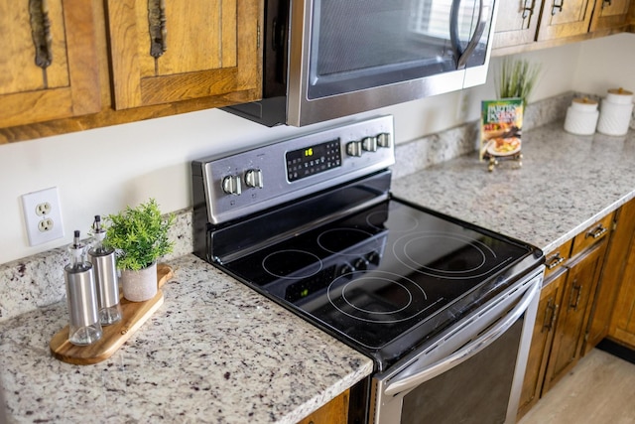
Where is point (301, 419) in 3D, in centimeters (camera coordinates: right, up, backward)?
(-3, -36, -107)

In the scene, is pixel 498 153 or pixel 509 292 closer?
pixel 509 292

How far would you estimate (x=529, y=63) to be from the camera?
2492mm

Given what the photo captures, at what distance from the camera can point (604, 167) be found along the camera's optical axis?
2.26m

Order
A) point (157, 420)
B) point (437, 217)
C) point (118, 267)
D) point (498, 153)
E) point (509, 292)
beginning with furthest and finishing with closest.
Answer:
point (498, 153) → point (437, 217) → point (509, 292) → point (118, 267) → point (157, 420)

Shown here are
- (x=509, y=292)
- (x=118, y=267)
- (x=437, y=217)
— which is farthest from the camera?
(x=437, y=217)

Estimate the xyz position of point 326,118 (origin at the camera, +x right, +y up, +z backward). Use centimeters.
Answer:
(2, 18, -121)

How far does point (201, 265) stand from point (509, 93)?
4.50 ft

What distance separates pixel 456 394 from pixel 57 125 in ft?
3.51

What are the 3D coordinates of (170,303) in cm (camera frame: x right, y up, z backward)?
(-31, -19, -132)

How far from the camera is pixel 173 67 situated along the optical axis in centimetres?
101

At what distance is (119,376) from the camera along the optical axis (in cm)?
109

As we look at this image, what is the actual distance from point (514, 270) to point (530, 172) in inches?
30.0

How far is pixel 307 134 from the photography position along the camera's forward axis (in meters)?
1.64

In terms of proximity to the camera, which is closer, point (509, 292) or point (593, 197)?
point (509, 292)

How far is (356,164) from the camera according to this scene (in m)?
1.76

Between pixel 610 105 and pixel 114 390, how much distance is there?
233cm

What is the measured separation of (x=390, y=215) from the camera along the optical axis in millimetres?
1821

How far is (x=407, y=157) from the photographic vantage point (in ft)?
6.75

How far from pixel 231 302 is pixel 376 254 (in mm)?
436

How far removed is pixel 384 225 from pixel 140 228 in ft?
2.54

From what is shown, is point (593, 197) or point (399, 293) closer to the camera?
point (399, 293)

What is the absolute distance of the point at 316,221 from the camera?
1.71 metres
